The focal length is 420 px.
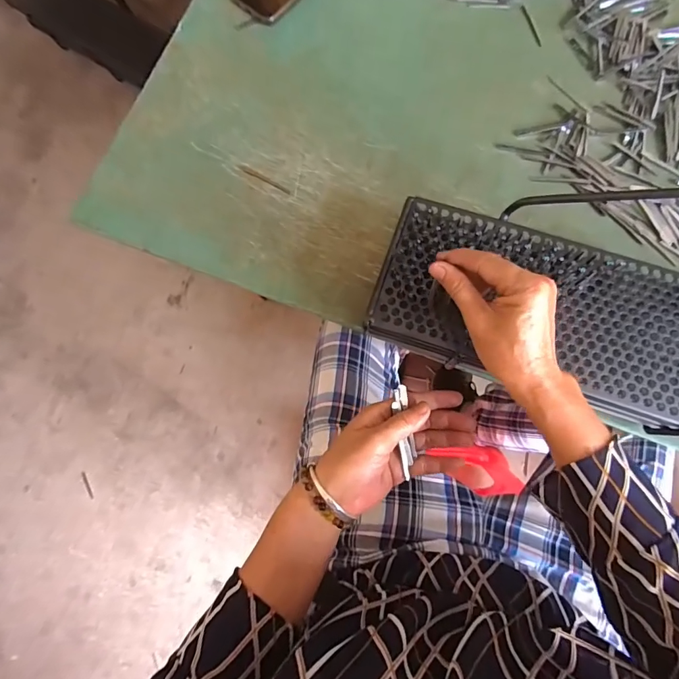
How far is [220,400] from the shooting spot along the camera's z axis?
1.10 m

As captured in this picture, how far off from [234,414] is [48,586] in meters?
0.60

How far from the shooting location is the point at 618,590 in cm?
26.9

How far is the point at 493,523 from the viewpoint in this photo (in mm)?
445

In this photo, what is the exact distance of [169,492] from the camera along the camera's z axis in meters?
1.08

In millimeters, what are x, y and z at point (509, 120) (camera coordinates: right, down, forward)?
(212, -272, 494)

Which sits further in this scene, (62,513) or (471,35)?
(62,513)

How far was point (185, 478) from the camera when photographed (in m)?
1.09

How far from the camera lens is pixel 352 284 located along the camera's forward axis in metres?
0.47

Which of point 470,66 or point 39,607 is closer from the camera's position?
point 470,66

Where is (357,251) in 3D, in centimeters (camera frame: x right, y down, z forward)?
(2.3, -10.2, 48.1)

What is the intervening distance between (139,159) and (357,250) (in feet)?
0.95

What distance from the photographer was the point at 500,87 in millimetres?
504

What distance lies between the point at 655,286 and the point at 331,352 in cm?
36.6

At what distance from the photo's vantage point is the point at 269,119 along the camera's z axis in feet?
1.73

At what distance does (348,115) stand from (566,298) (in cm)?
35.2

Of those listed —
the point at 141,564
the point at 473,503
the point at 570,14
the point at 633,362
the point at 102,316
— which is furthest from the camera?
the point at 102,316

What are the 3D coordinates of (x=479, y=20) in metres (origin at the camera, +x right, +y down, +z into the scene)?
(0.184, -0.418, 0.522)

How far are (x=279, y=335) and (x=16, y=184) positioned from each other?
87.7 cm

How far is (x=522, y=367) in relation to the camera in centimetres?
28.8

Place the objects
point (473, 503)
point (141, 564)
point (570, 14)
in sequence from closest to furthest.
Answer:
point (473, 503) < point (570, 14) < point (141, 564)

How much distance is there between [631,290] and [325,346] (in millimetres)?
355

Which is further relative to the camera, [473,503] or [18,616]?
[18,616]
